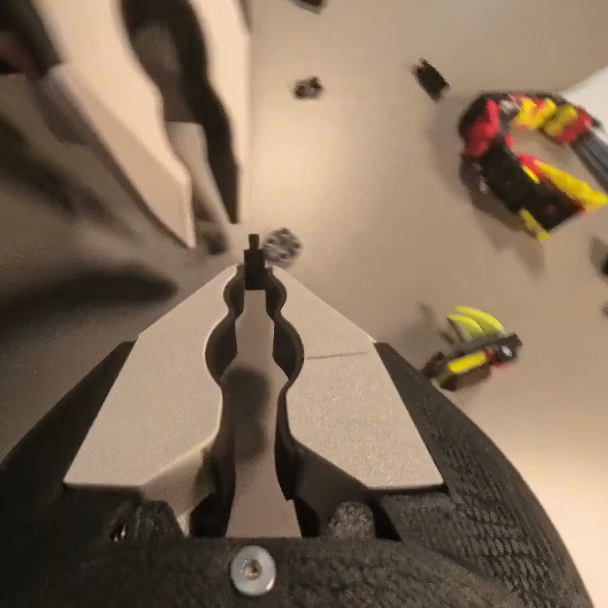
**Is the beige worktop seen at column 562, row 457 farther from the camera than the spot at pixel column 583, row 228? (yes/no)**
no

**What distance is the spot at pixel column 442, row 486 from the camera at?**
6.8 centimeters

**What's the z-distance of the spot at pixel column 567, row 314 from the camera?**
20.8 centimeters

